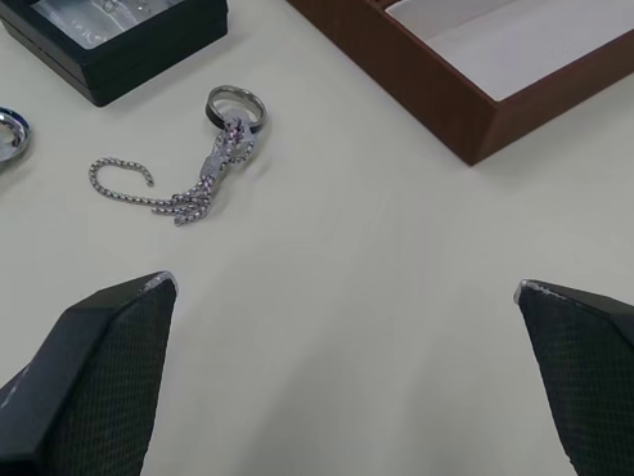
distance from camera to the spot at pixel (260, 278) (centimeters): 15
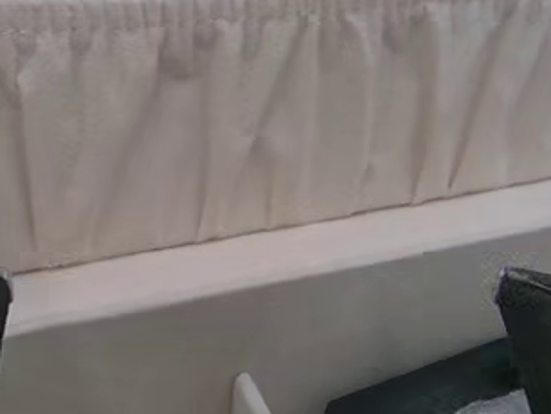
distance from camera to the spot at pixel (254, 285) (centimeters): 15
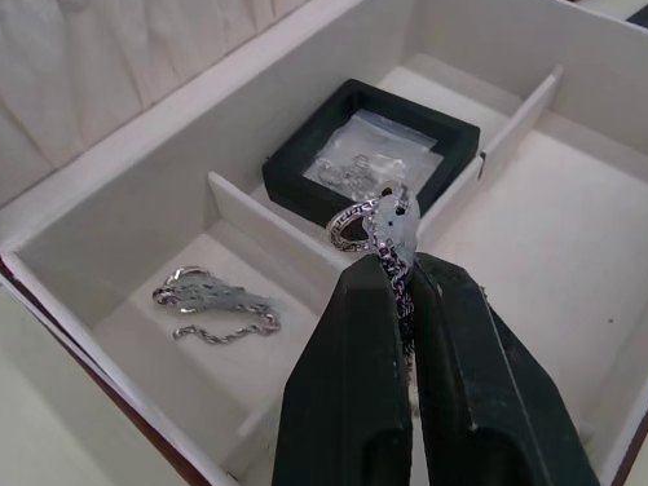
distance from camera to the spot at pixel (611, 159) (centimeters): 22
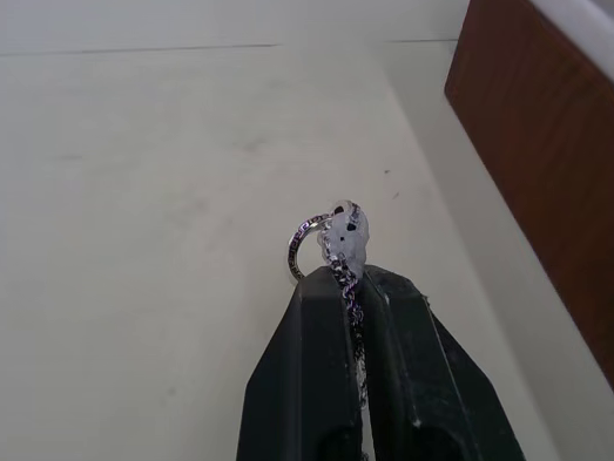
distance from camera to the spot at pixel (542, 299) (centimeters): 13
